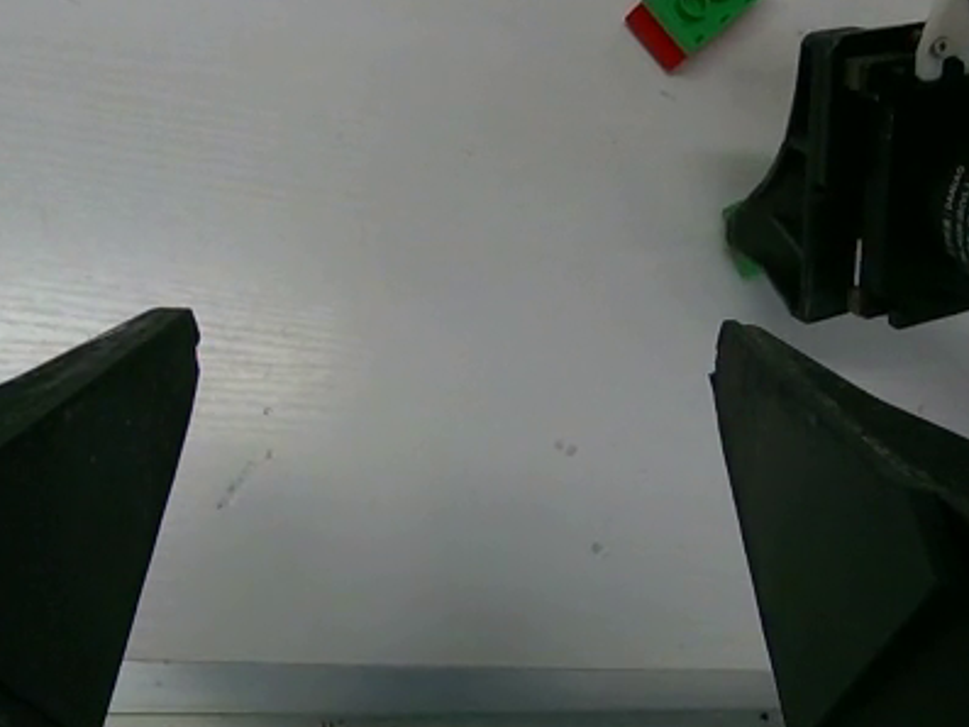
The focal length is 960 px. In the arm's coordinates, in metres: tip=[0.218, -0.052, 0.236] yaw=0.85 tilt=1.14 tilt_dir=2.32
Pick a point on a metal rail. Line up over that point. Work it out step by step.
Metal rail: pixel (440, 698)
Spot straight below the gripper: (336, 417)
Offset right in the picture ≈ 0.044 m
Offset up in the picture ≈ -0.102 m
Picture right, in the arm's axes = (cos(yaw), sin(yaw)) = (cos(0.85), sin(0.85)) = (0.660, 0.751)
Picture up, in the arm's axes = (-sin(yaw), cos(yaw)) = (-0.751, 0.660)
Move = offset right × picture right + offset up × picture up = 0.044 × (0.660, 0.751) + (-0.102) × (-0.751, 0.660) = (0.106, -0.034) m
New position = tip + move = (0.218, -0.052) + (0.106, -0.034) = (0.324, -0.086) m
Length of the move = √(0.106² + (-0.034)²) = 0.111 m
Lined up before moving (within 0.02 m)? 0.111 ≥ 0.02, so no
